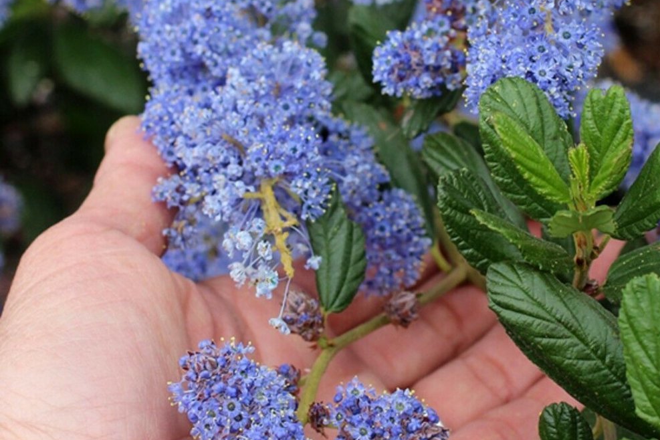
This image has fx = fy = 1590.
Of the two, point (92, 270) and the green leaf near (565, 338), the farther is point (92, 270).
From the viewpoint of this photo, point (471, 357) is 17.1 inches away.
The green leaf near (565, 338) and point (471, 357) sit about 4.1 inches from each other.
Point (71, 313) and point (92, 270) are 0.6 inches apart.
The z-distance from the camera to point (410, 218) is 15.8 inches.
